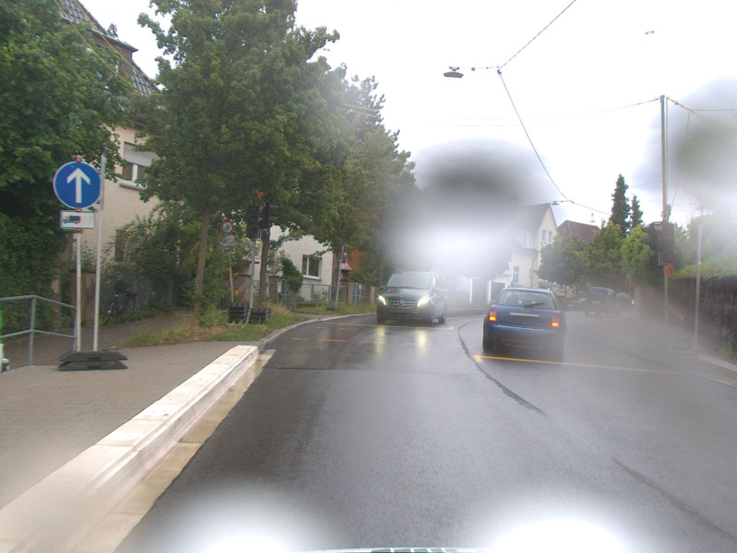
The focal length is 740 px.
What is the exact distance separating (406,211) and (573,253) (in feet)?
106

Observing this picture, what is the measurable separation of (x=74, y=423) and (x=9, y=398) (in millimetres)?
1514

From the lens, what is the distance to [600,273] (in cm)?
7019

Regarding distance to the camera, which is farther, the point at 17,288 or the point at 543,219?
the point at 543,219

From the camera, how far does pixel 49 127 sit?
15.5 meters

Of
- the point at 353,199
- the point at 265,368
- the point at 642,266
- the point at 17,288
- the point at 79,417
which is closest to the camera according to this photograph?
the point at 79,417

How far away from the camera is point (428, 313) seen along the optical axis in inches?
978

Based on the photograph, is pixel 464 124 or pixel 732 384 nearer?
pixel 732 384

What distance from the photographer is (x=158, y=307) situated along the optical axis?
23.6 metres

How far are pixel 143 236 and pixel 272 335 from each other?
929 cm

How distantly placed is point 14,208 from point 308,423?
11.5 meters

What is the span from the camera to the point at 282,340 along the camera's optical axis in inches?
640

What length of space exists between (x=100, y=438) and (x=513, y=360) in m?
9.69

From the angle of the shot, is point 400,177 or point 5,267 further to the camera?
point 400,177

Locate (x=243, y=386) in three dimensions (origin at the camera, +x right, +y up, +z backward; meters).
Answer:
(-1.64, -1.39, -9.85)

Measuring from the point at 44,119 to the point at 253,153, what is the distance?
189 inches

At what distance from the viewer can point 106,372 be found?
9.48 meters

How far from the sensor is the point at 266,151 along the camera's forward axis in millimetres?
14772

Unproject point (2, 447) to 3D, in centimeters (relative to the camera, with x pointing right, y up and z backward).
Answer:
(-264, -117, -547)

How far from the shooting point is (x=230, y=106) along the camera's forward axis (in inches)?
600

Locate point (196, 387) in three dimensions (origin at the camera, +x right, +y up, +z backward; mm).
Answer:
(-1934, -1191, -8453)

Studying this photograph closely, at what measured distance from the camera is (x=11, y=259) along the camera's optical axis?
15.1 m

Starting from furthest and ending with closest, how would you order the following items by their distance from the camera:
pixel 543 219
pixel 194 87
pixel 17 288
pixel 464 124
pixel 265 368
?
pixel 543 219, pixel 464 124, pixel 17 288, pixel 194 87, pixel 265 368
